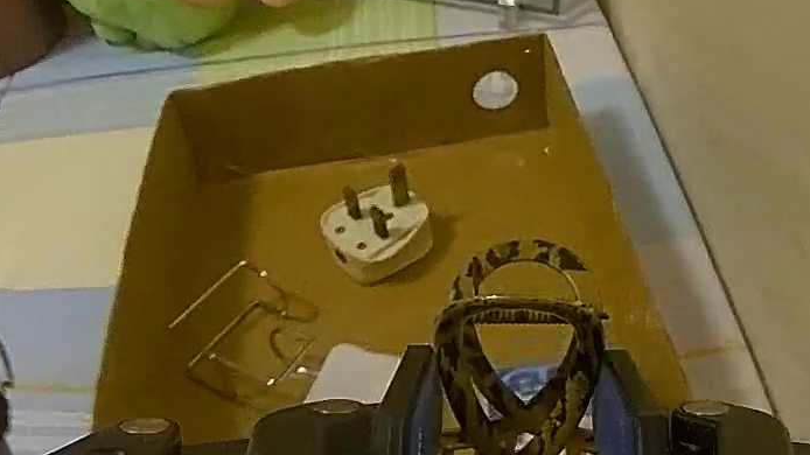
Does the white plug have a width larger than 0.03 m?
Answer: yes
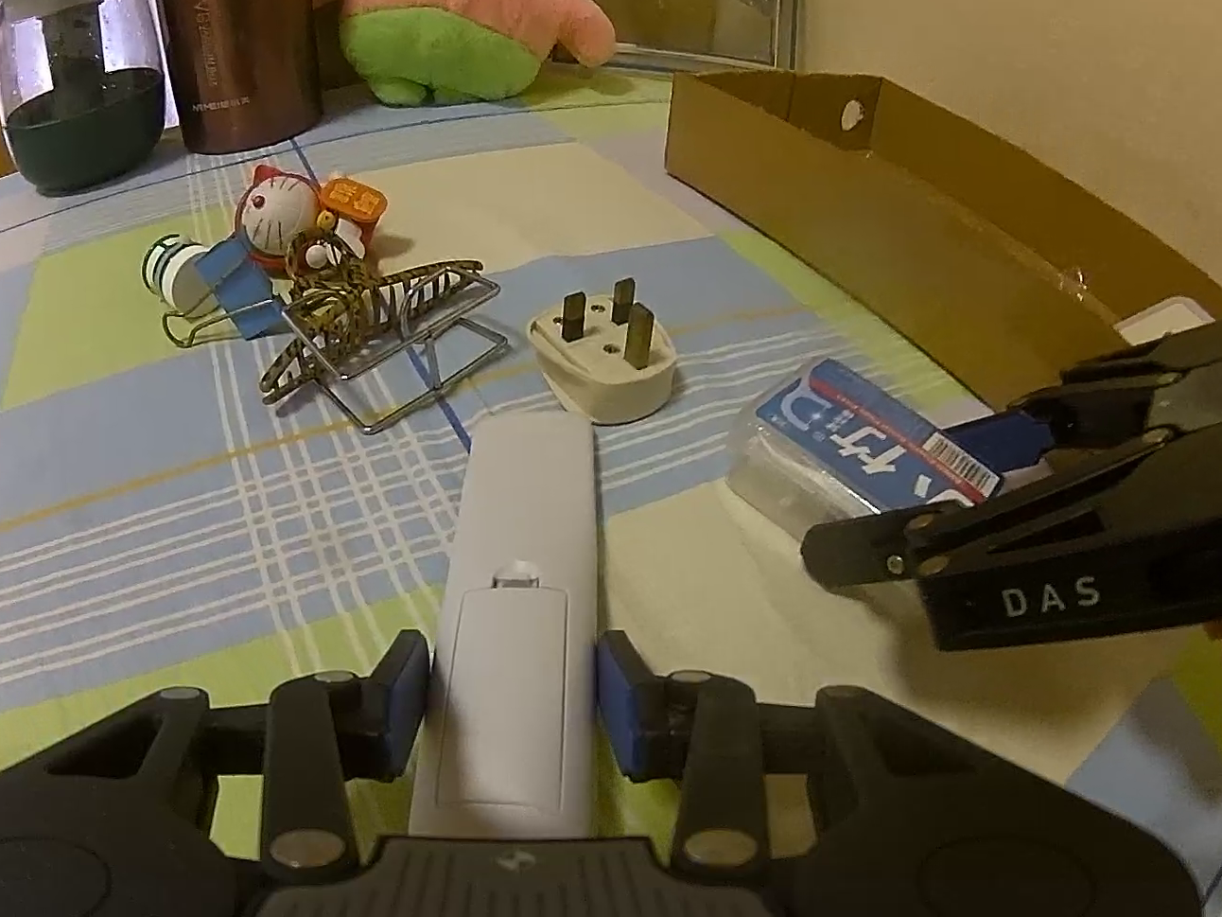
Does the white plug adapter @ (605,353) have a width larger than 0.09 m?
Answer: no
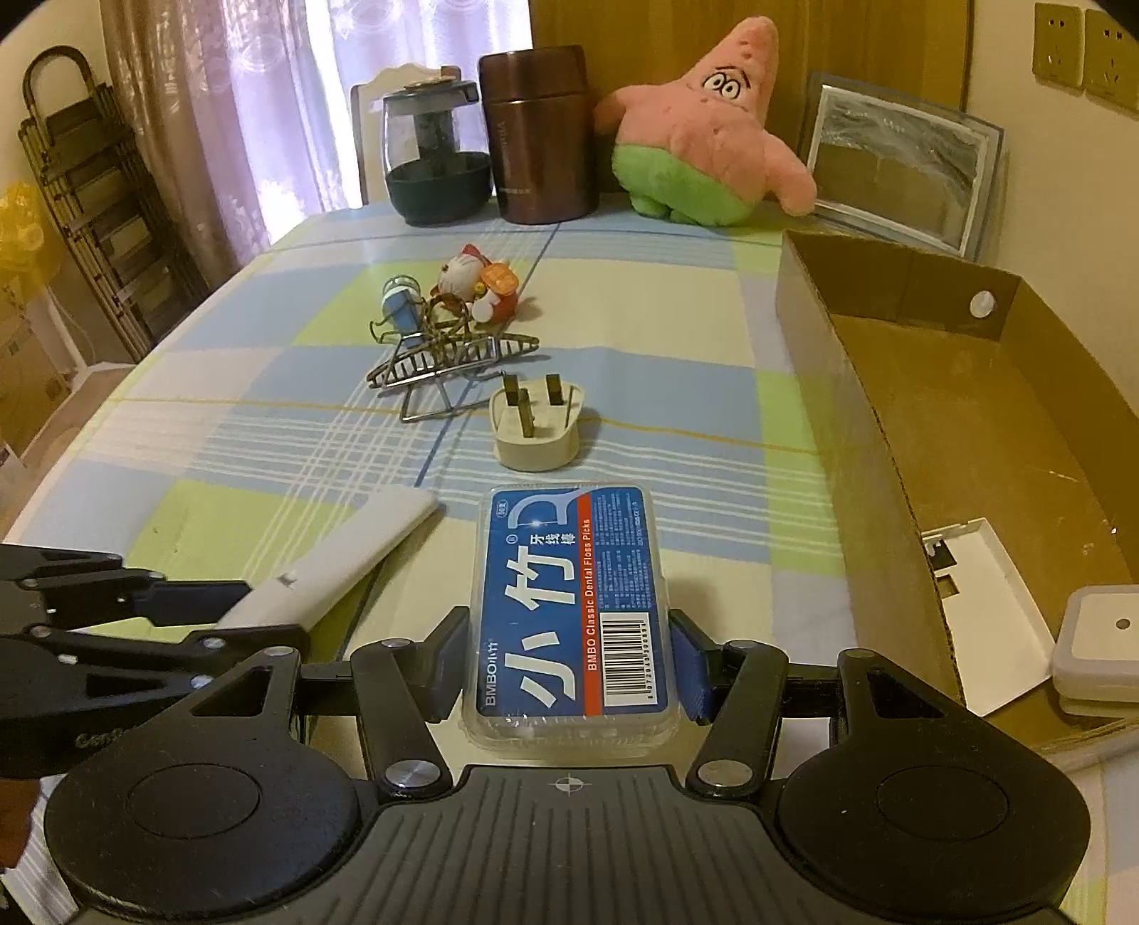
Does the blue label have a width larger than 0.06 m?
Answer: no
